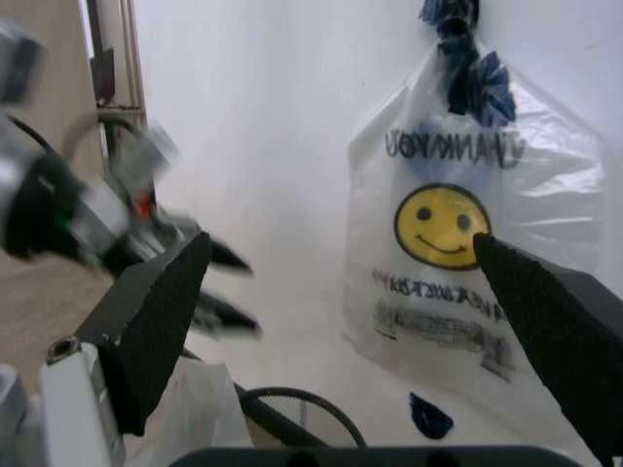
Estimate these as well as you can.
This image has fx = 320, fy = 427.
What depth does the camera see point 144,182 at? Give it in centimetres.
Point 144,182 sits about 25.3 cm away.

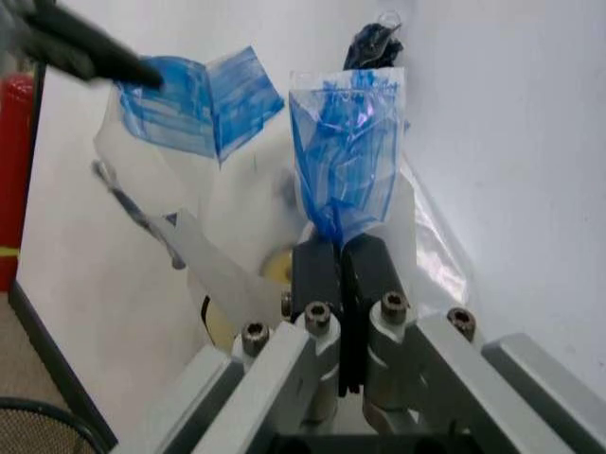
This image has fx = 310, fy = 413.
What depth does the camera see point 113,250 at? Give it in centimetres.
Point 113,250 sits about 56.8 cm away.

